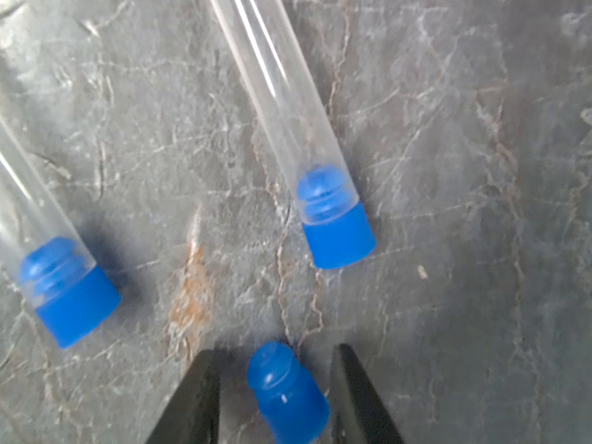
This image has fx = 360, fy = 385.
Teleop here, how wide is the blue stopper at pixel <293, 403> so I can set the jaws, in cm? To grasp the blue stopper at pixel <293, 403>, the gripper must open about 1.6 cm.
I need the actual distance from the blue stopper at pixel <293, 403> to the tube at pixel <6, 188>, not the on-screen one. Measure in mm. The real-world distance between the blue stopper at pixel <293, 403> and the tube at pixel <6, 188> is approximately 88 mm.
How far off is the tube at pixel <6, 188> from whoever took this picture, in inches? The range from the camera to the tube at pixel <6, 188> is 3.5 in.
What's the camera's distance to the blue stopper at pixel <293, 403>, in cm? The blue stopper at pixel <293, 403> lies at roughly 9.2 cm from the camera.
